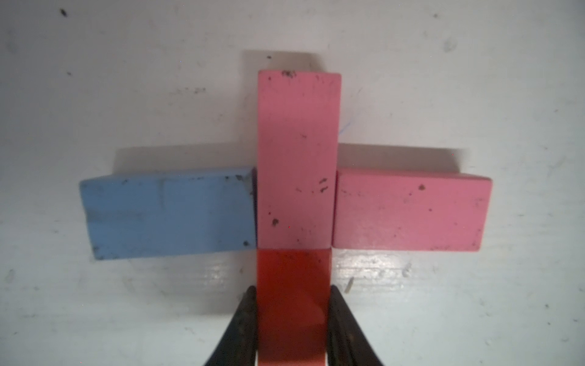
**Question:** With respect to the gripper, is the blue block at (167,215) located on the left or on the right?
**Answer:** Left

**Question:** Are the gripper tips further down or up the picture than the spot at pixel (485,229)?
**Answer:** Down

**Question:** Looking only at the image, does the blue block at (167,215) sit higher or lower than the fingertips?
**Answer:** Higher

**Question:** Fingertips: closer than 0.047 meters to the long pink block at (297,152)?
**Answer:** No

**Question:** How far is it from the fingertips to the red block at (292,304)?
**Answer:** 0.019 meters

